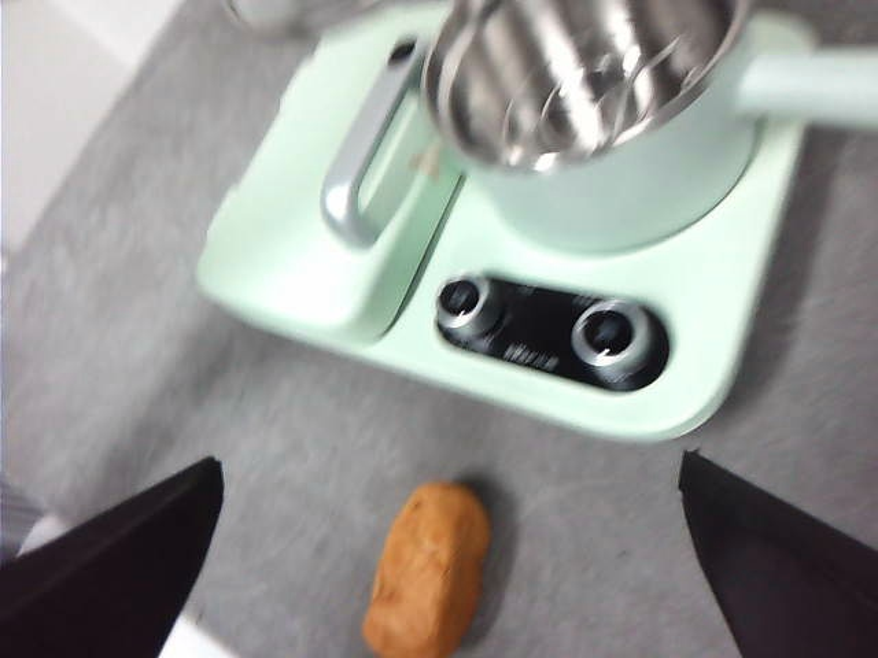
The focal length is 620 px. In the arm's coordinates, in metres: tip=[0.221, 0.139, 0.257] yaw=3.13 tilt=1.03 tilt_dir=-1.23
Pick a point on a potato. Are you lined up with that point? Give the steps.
Potato: at (428, 579)
Going straight down, the gripper lands at: (689, 619)
Offset right in the picture: about -0.113 m
Offset up in the picture: about 0.019 m
Picture right, in the arm's axes = (cos(yaw), sin(yaw)) = (cos(3.13), sin(3.13)) = (-1.000, 0.012)
Picture up, in the arm's axes = (-sin(yaw), cos(yaw)) = (-0.012, -1.000)
Move = offset right * picture right + offset up * picture up = -0.113 * (-1.000, 0.012) + 0.019 * (-0.012, -1.000) = (0.113, -0.020) m
Target = tip + move = (0.221, 0.139) + (0.113, -0.020) = (0.334, 0.119) m
Length of the move = sqrt(0.113^2 + (-0.020)^2) = 0.115 m
Lined up (within 0.02 m)? 0.115 >= 0.02, so no
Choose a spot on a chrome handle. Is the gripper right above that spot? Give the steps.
Chrome handle: at (339, 199)
Going straight down, the gripper lands at: (689, 619)
Offset right in the picture: about -0.121 m
Offset up in the picture: about 0.203 m
Picture right, in the arm's axes = (cos(yaw), sin(yaw)) = (cos(3.13), sin(3.13)) = (-1.000, 0.012)
Picture up, in the arm's axes = (-sin(yaw), cos(yaw)) = (-0.012, -1.000)
Move = offset right * picture right + offset up * picture up = -0.121 * (-1.000, 0.012) + 0.203 * (-0.012, -1.000) = (0.119, -0.204) m
Target = tip + move = (0.221, 0.139) + (0.119, -0.204) = (0.340, -0.065) m
Length of the move = sqrt(0.119^2 + (-0.204)^2) = 0.236 m
Lined up (within 0.02 m)? 0.236 >= 0.02, so no
